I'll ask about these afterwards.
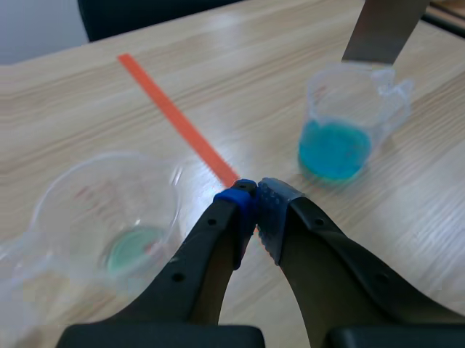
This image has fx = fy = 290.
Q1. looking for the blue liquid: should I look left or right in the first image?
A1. Right

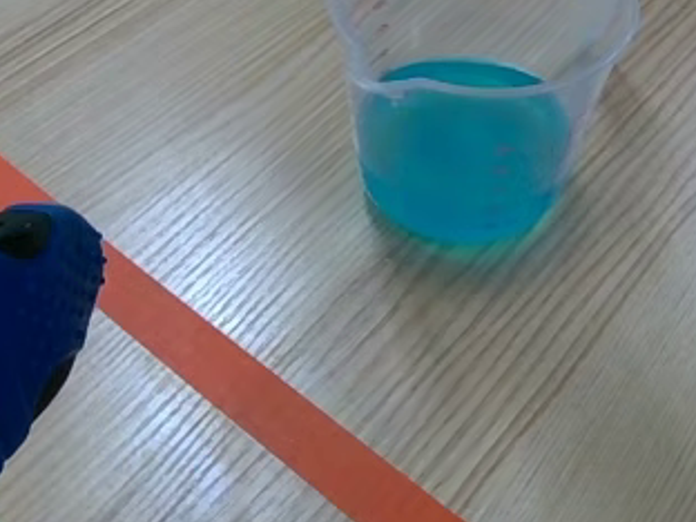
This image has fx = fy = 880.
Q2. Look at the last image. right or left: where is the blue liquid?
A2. Right

